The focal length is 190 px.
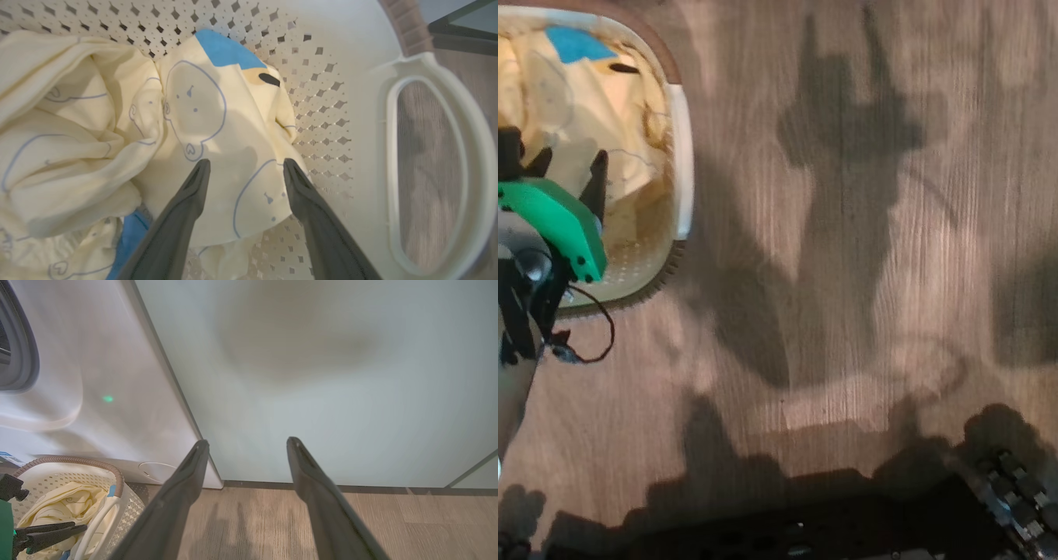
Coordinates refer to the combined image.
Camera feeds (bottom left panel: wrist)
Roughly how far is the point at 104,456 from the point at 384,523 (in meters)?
0.567

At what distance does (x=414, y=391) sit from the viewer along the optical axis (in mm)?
180

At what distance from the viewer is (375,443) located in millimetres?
248

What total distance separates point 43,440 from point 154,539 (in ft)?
1.469

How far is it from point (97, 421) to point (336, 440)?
33.2 cm

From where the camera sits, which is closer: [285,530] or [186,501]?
[186,501]

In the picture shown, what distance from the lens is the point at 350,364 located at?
0.164 m

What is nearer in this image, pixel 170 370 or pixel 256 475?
pixel 170 370

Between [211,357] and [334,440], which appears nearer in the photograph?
[211,357]

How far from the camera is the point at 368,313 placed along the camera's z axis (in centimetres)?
13.3

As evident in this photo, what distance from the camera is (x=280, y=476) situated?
0.344 meters

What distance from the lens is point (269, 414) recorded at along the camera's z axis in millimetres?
221

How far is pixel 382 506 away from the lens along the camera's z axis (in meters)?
0.401

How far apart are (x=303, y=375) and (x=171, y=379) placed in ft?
0.432

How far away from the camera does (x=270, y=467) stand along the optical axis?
0.318 meters

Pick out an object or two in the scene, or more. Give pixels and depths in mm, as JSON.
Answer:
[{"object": "pale green cabinet panel", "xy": [330, 396], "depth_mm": 193}, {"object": "washing machine", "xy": [97, 357], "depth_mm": 181}]

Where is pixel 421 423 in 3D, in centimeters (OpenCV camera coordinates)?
(19.9, 0.4, 21.2)

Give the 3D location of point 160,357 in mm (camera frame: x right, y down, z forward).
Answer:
(-82, -58, 176)
